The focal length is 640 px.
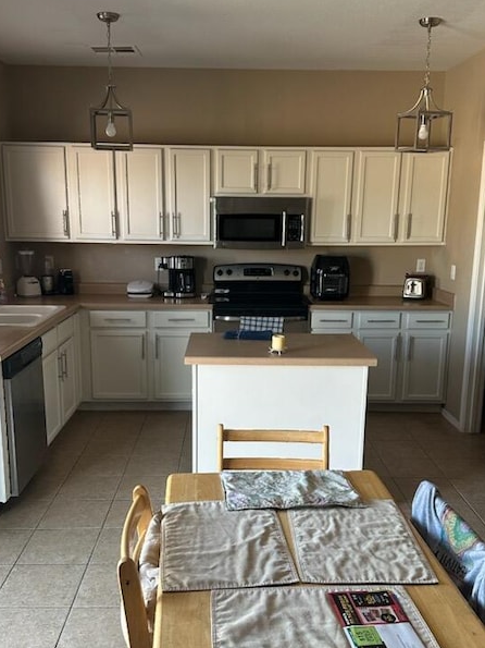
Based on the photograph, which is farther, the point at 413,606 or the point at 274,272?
the point at 274,272

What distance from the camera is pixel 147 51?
4.74 m

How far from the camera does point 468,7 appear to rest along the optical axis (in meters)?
3.59

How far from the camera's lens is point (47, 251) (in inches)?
219

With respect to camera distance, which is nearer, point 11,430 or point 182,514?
point 182,514

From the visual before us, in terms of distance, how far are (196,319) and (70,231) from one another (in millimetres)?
1268

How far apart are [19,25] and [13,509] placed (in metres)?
2.94

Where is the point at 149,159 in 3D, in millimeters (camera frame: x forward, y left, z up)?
(5118, 739, 1301)

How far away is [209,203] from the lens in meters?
5.18

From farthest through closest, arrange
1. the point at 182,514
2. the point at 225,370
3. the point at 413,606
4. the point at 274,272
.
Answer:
the point at 274,272
the point at 225,370
the point at 182,514
the point at 413,606

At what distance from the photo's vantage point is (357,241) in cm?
530

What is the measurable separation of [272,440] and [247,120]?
147 inches

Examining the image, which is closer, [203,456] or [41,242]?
[203,456]

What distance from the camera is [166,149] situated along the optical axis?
5098 mm

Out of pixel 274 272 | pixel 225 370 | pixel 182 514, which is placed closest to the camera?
pixel 182 514

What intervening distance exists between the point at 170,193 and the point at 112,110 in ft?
4.67

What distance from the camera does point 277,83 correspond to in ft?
17.7

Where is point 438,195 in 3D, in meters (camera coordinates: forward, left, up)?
(5.21, -1.58, 1.03)

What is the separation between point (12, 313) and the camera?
4.52 metres

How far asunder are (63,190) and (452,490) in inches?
144

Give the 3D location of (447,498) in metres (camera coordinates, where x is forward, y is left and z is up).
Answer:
(3.68, -1.19, -1.01)

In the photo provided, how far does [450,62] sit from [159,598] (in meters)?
4.83

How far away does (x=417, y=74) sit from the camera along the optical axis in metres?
5.37
